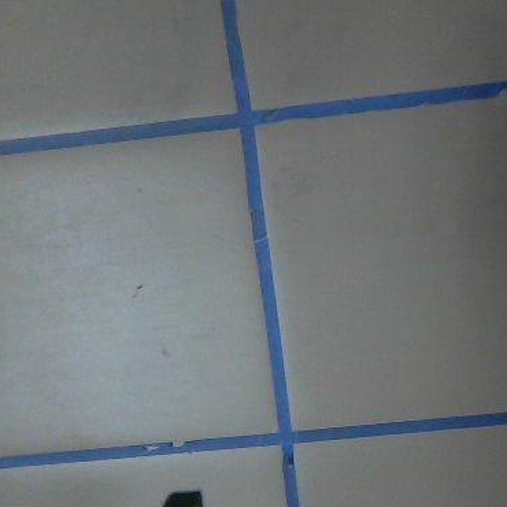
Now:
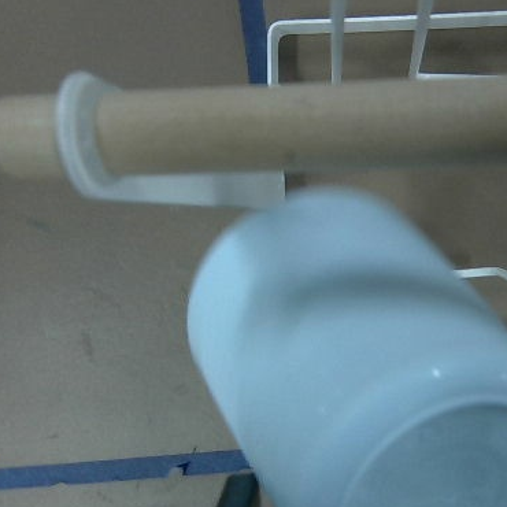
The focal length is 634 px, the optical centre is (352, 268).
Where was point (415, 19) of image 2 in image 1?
out of view
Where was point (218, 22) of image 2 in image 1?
out of view
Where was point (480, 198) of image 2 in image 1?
out of view
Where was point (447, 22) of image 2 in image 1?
out of view
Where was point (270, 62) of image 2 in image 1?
out of view
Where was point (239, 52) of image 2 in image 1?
out of view
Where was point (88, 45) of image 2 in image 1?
out of view
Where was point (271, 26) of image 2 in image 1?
out of view
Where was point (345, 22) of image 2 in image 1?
out of view
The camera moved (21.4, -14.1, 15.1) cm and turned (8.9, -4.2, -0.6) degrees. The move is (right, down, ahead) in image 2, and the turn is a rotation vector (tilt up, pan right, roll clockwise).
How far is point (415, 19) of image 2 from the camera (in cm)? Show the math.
In image 1: out of view, so can't triangulate
Depth by eye ~ 25.9 cm
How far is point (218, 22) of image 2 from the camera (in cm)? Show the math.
In image 1: out of view, so can't triangulate
Depth by eye ~ 26.6 cm
